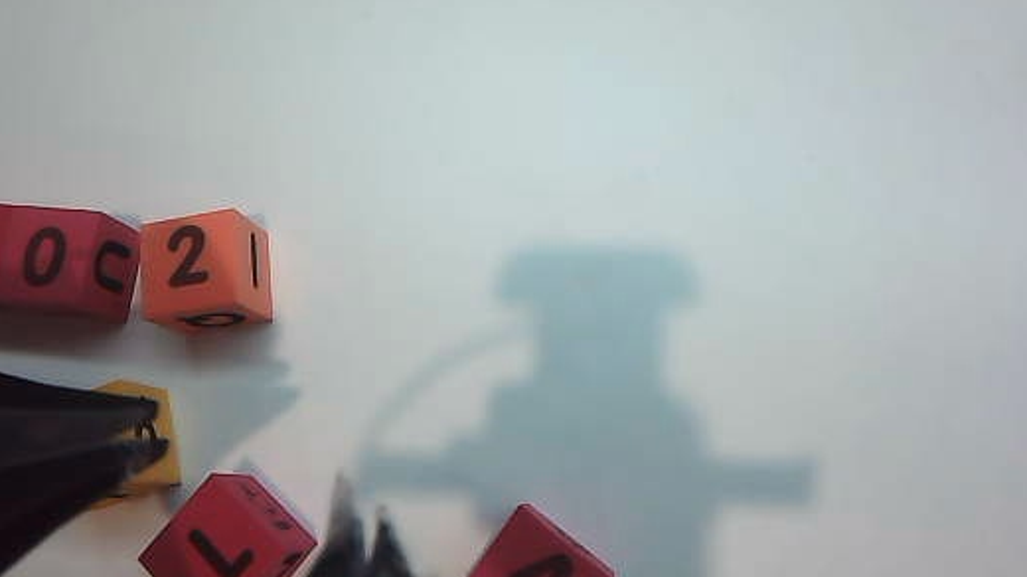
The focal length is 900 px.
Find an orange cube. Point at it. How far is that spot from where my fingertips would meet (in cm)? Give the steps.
Where the fingertips would meet: at (365, 544), depth ≈ 9.6 cm
Orange cube: at (206, 271), depth ≈ 45.4 cm
Ahead = object depth − fingertip depth = 45.4 − 9.6 = 35.8 cm
Right of the fingertips ≈ -11.4 cm
Down from the fingertips ≈ 0.2 cm
Distance = √(ahead² + right² + down²) = √(35.8² + (-11.4)² + 0.2²) = 37.6 cm
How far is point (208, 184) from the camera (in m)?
0.525
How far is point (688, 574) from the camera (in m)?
0.422
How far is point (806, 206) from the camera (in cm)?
46.6
